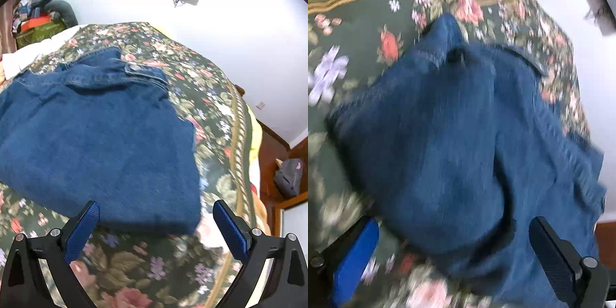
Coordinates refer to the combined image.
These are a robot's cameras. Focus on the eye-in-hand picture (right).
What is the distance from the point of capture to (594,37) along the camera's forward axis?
97.2cm

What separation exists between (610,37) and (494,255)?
4.811 ft

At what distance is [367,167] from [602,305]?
4.33 inches

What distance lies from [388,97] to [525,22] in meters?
0.426

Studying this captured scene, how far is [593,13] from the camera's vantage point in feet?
2.856

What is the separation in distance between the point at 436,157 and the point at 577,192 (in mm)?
302

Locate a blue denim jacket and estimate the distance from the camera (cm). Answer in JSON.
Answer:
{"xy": [452, 147], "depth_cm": 10.0}

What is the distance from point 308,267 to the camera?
2.16 inches

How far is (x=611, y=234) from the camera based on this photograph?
68.19 inches

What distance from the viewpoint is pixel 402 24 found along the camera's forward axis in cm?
12.3

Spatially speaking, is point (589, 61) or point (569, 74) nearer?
point (569, 74)

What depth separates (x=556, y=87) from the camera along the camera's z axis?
1.693 ft

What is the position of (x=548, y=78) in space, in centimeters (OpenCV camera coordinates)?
(21.9, -19.2, 47.4)

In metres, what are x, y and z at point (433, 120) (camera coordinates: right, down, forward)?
(-0.013, -0.016, 0.097)

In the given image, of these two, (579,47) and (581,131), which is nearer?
(581,131)

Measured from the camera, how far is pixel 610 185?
168.0 centimetres

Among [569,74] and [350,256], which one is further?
[569,74]

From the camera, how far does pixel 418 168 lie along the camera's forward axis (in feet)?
0.297
